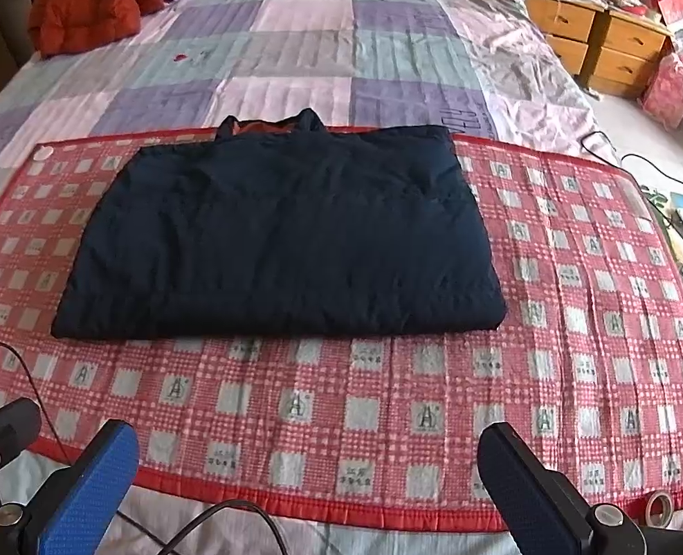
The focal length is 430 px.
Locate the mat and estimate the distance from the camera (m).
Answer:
(394,410), 0.492 m

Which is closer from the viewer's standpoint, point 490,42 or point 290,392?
point 290,392

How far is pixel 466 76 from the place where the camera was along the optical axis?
93.9 centimetres

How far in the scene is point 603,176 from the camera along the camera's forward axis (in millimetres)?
753

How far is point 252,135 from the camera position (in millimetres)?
688

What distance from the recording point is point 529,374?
1.673ft

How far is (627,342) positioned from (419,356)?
340 mm

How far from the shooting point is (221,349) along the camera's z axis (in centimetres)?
53.4

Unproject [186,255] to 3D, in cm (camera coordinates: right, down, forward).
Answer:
(-20.9, -3.2, 55.0)

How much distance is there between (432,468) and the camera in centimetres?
45.1

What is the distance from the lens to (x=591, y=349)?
1.745 feet

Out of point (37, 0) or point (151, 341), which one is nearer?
point (151, 341)

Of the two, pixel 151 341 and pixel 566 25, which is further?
pixel 566 25

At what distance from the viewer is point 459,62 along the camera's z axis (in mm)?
983

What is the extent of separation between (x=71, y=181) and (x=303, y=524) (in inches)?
31.07

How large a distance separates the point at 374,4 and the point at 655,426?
1399 millimetres

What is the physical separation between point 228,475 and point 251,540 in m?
0.084

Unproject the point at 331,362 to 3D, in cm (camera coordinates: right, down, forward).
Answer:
(-1.2, 10.7, 52.7)
